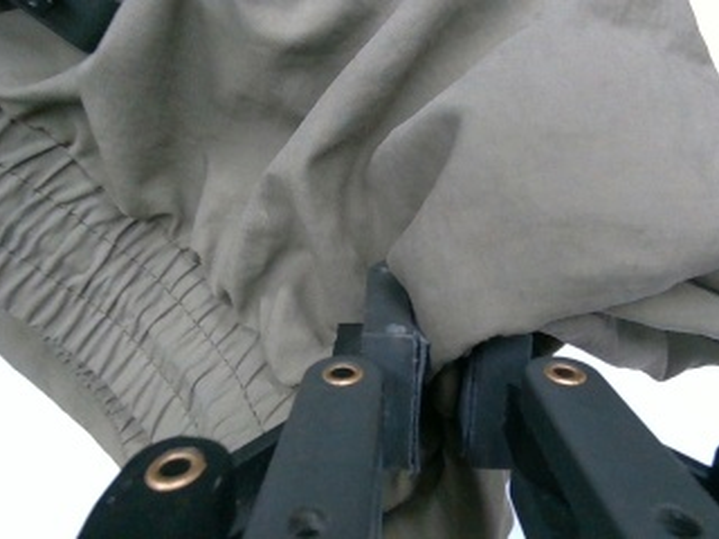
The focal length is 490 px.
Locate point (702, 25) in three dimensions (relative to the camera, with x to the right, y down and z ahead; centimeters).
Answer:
(24.8, -17.7, 33.7)

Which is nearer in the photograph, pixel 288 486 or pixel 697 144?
pixel 288 486

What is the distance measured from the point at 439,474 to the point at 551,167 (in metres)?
0.06

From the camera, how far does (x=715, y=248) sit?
0.234 feet

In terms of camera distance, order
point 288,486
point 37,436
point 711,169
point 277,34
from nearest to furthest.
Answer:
point 288,486
point 711,169
point 277,34
point 37,436

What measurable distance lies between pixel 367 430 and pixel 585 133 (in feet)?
0.19

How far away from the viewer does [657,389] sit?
0.732 feet

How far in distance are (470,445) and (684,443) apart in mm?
185

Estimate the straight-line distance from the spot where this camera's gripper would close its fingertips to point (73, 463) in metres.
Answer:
0.21

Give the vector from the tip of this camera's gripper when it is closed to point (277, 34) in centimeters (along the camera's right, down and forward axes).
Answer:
(-3.6, -6.8, 1.8)

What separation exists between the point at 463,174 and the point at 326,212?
2.22 inches

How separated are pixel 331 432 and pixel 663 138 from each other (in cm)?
6.8

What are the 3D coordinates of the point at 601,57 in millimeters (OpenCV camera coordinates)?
(40, -35, 79)

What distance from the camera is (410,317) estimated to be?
0.09 m

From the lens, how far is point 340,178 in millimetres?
132

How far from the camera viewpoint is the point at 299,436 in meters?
0.06

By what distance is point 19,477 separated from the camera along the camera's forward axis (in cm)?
23.1

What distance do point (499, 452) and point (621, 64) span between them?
6.9cm

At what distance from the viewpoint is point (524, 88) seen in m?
0.08

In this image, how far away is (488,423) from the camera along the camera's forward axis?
3.31 inches

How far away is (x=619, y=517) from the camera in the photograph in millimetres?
47

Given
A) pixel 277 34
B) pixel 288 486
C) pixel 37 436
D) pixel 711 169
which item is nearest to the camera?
pixel 288 486

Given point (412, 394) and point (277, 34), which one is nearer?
point (412, 394)

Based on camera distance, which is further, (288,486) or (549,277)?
(549,277)

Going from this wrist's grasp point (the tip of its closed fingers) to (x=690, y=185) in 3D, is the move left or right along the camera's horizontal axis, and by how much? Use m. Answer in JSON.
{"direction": "right", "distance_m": 0.037}

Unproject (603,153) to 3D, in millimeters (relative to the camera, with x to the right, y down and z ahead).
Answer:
(39, -19, 76)

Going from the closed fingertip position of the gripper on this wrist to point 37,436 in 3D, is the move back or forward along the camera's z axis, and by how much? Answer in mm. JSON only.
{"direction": "forward", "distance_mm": 127}
